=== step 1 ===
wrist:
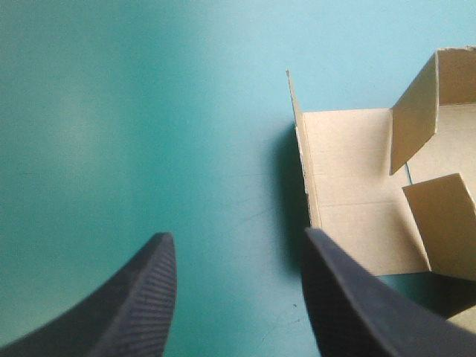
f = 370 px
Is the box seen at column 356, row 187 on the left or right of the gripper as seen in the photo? right
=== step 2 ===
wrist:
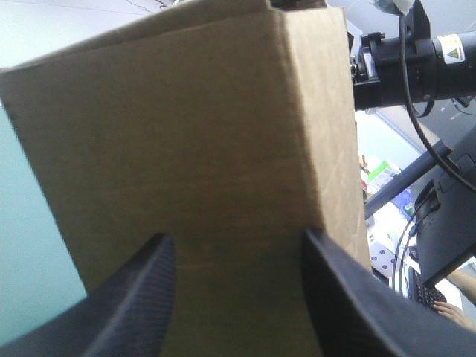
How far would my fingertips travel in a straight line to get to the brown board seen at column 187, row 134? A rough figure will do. 43 mm
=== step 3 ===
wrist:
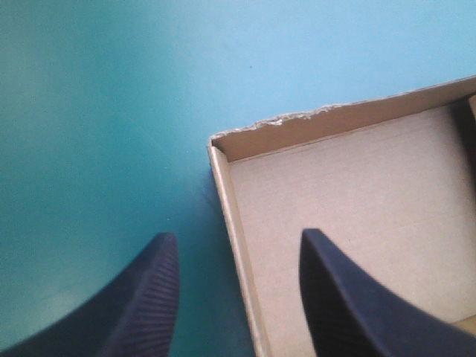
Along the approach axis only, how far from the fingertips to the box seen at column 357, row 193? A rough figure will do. 184 mm
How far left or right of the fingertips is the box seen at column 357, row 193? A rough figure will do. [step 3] 105 mm to the right
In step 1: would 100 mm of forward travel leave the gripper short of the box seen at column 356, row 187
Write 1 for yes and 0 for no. 1
